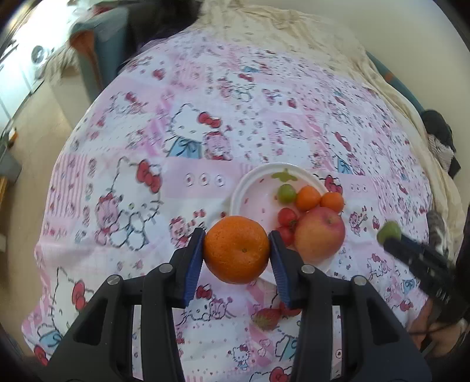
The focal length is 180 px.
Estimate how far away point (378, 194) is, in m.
0.334
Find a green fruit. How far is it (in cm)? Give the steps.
Position in the image: (286, 193)
Edges: (279, 187), (293, 202)
Size in pixels = √((293 − 279)² + (202 − 187)²) = 21 px
Real size ≈ 3.3 cm
Depth = focal length × real size / size in pixels = 180 × 3.3 / 21 = 28.3 cm
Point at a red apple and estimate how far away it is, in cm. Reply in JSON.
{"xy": [320, 236], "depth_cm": 21.1}
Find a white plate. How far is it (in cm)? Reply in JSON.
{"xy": [253, 179], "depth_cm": 27.6}
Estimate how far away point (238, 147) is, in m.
0.299
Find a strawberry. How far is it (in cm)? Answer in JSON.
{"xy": [266, 319], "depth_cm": 18.1}
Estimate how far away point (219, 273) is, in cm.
9.8
